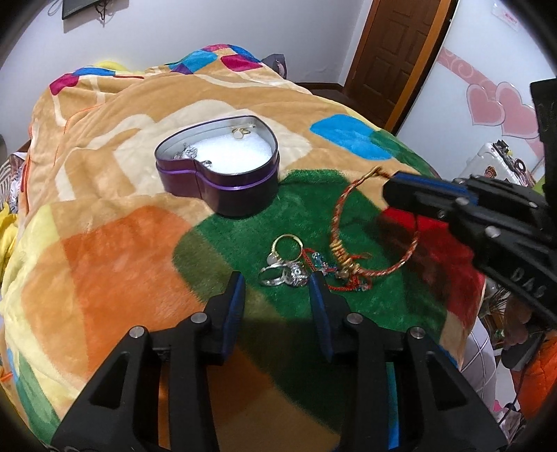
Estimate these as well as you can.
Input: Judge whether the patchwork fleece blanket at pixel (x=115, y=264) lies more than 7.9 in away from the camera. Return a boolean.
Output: False
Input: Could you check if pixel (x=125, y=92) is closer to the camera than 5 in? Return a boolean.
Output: False
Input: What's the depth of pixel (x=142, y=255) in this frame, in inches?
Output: 4.5 in
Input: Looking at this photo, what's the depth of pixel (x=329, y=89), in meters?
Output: 1.877 m
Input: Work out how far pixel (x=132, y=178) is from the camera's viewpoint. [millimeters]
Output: 161 mm
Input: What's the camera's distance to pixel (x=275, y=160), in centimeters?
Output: 14.5 cm
